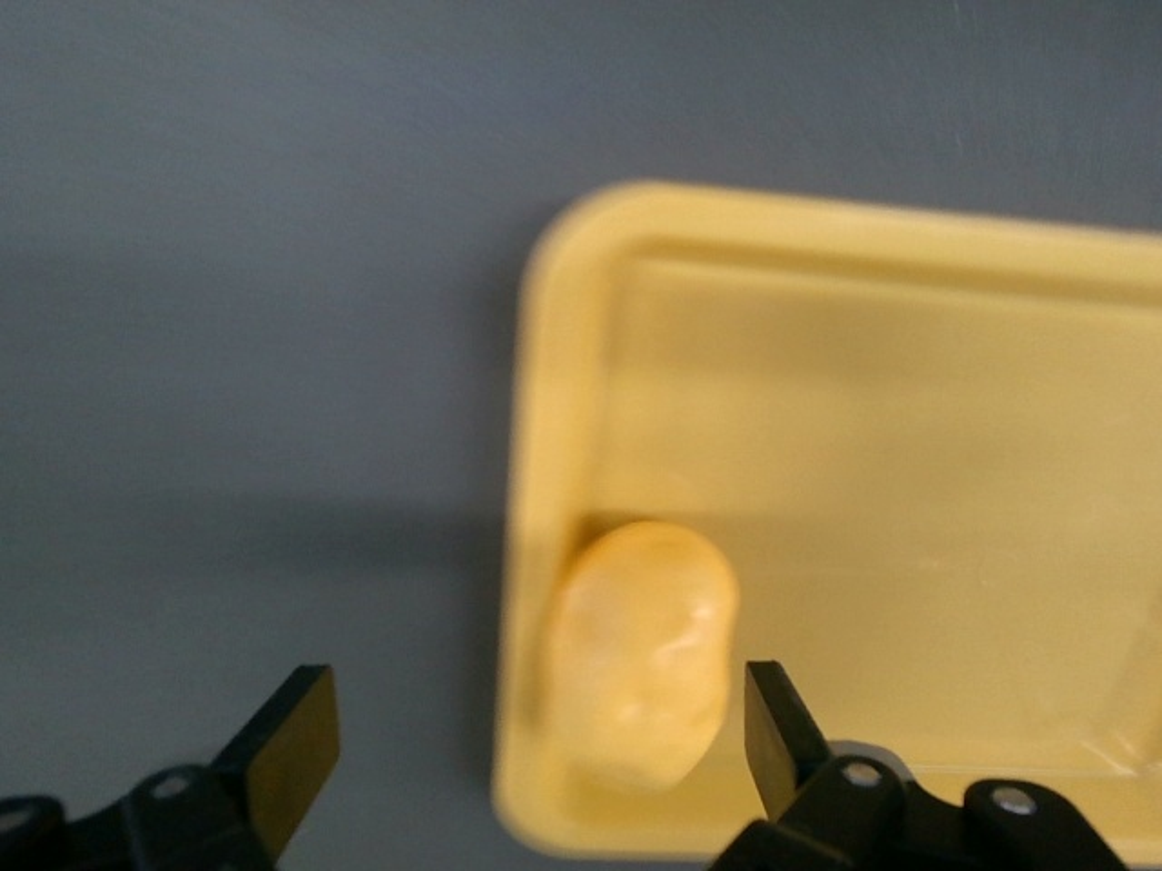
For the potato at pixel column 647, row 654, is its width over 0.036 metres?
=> yep
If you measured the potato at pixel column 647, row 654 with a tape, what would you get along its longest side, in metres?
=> 0.10
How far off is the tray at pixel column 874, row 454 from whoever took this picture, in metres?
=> 0.26
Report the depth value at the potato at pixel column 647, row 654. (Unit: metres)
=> 0.23
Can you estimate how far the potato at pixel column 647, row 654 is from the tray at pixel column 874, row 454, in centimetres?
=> 11
